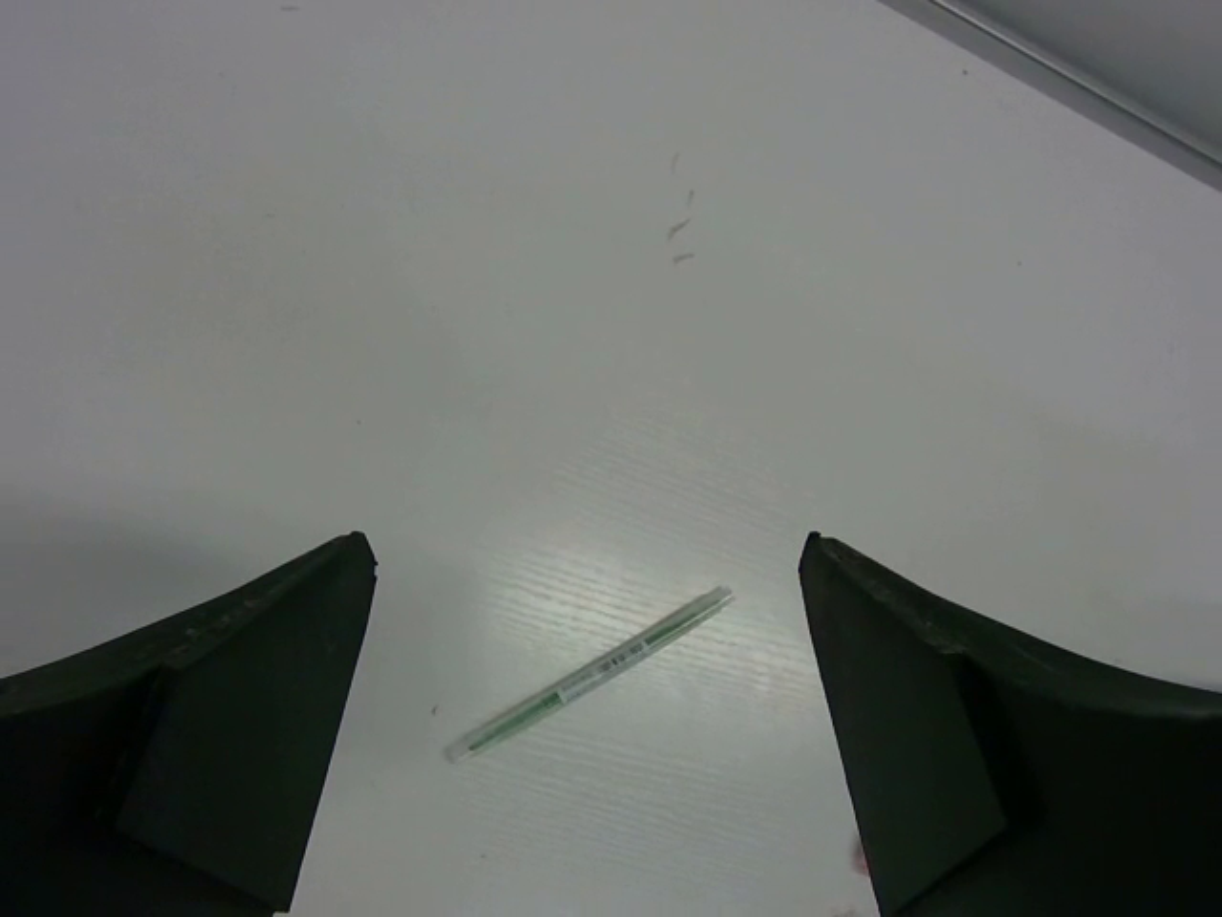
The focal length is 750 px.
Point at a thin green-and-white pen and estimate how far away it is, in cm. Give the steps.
Location: (592, 673)
Edge pixels: (447, 759), (732, 592)
Apparent size = sqrt((732 - 447)**2 + (759 - 592)**2) = 330 px
True size ~ 15.7 cm
Distance = focal length * true size / apparent size = 750 * 15.7 / 330 = 35.7 cm
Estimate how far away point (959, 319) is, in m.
0.46
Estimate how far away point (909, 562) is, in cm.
41.6
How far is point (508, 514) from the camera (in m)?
0.35
